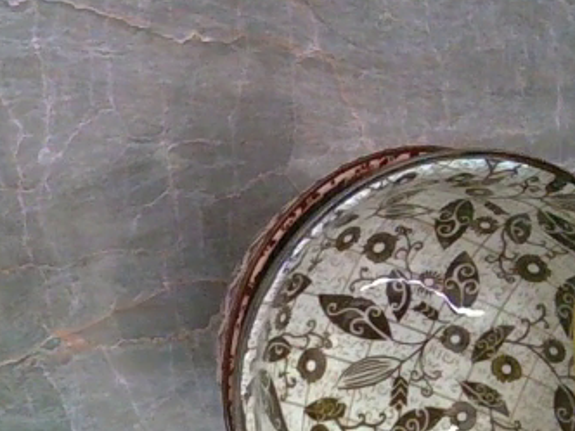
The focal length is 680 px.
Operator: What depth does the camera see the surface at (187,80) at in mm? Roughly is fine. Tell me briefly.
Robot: 216 millimetres.
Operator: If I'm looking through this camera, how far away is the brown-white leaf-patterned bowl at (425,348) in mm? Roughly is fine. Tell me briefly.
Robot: About 216 millimetres from the camera.
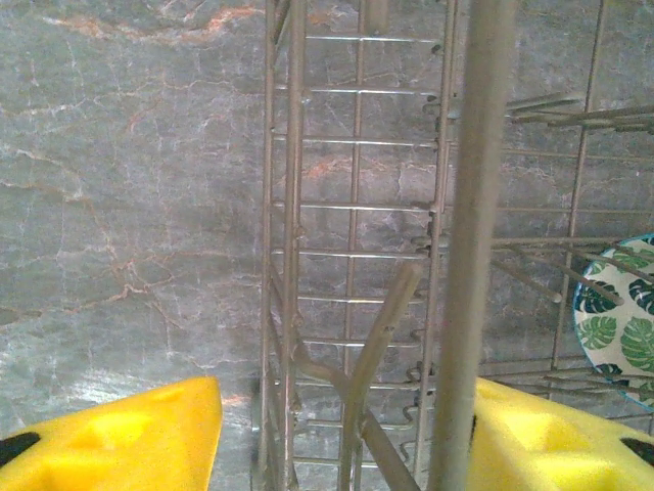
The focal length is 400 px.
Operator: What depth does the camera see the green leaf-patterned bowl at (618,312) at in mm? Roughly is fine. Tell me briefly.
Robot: 325 millimetres.
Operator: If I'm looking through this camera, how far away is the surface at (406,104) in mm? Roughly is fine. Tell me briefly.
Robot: About 288 millimetres from the camera.
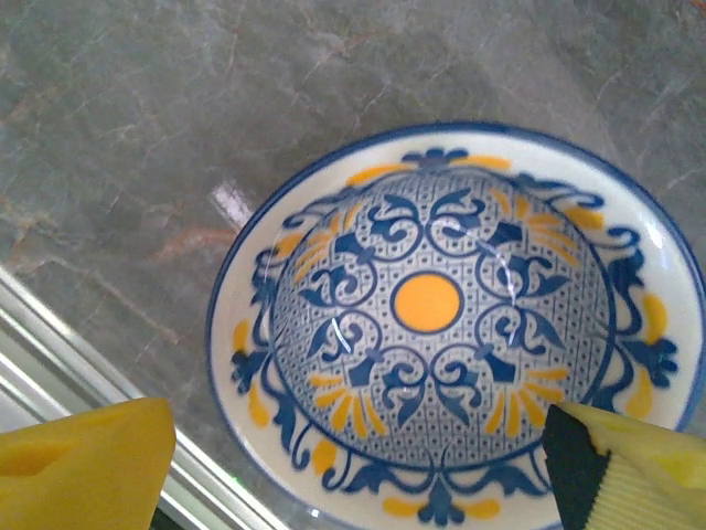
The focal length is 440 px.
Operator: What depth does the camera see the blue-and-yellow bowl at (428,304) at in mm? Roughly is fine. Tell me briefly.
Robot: 149 millimetres.
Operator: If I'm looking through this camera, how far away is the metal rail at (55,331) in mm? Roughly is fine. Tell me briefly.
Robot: About 185 millimetres from the camera.
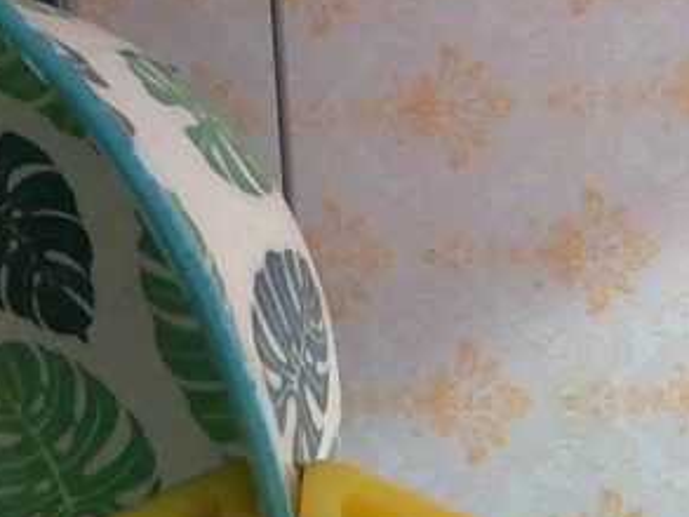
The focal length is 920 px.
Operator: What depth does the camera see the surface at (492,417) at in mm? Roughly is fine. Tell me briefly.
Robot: 459 millimetres.
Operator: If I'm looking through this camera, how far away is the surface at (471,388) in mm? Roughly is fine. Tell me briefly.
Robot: About 458 millimetres from the camera.
